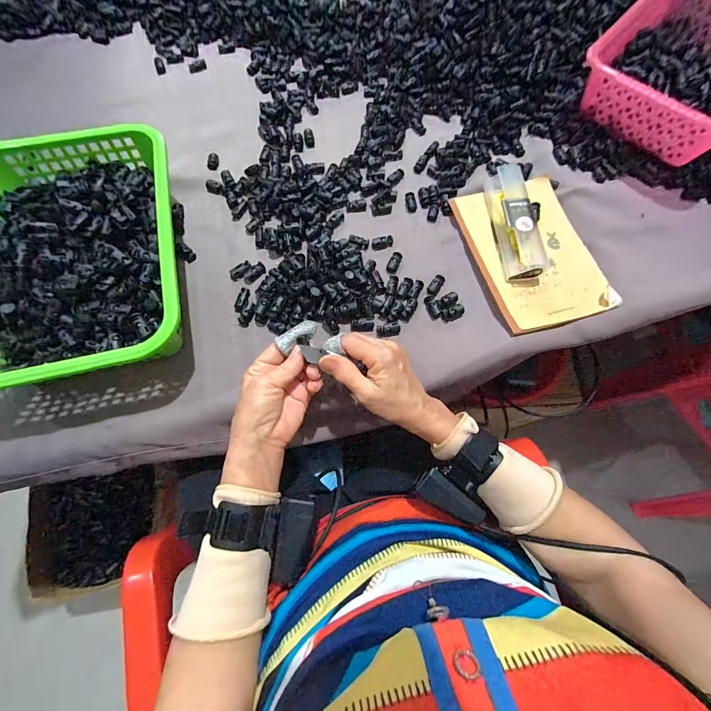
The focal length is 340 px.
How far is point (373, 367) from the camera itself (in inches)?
12.77

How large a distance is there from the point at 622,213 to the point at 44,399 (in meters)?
0.740

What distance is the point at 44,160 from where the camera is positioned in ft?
1.340

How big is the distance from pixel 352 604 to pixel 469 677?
10.4 centimetres

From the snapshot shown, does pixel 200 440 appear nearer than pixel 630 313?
Yes

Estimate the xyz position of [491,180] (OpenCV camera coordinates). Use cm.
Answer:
(18.7, -23.9, 45.6)

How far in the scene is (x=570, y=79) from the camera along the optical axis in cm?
48.7

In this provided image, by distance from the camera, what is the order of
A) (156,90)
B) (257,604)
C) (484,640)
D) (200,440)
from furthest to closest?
1. (156,90)
2. (200,440)
3. (257,604)
4. (484,640)

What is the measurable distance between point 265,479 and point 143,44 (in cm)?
72.8

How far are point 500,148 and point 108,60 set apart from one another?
0.646 metres

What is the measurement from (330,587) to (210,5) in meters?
0.858

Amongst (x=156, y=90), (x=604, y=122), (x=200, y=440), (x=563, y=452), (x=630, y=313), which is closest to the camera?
(x=200, y=440)

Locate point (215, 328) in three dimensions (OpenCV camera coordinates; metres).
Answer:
(-0.165, -0.032, 0.402)

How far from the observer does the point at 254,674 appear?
0.269m

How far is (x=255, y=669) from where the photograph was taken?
0.890ft

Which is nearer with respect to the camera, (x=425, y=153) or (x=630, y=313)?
(x=630, y=313)

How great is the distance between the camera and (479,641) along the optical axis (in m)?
0.197

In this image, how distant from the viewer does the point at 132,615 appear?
0.318 m

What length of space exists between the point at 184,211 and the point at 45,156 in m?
0.151

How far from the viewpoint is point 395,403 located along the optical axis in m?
0.322

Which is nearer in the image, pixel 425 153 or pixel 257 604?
pixel 257 604

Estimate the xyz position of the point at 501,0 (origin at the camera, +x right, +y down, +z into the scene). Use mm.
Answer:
(220, -531, 501)

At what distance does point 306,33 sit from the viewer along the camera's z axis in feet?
1.858
